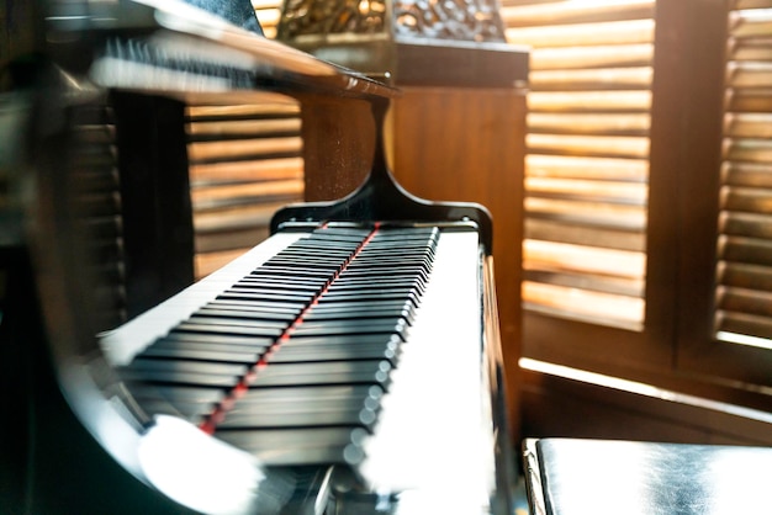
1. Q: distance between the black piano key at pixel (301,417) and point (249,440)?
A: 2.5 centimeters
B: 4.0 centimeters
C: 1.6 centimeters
B
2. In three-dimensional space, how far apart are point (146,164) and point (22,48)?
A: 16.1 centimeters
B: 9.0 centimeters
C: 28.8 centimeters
A
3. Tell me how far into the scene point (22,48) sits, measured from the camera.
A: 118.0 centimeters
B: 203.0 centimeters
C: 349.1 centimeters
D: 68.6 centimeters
D
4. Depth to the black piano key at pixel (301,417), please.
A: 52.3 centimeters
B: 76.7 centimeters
B
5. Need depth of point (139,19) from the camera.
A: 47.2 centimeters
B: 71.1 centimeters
B
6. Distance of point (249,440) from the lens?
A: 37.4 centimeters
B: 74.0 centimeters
B
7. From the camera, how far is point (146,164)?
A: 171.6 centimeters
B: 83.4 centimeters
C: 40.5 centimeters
B
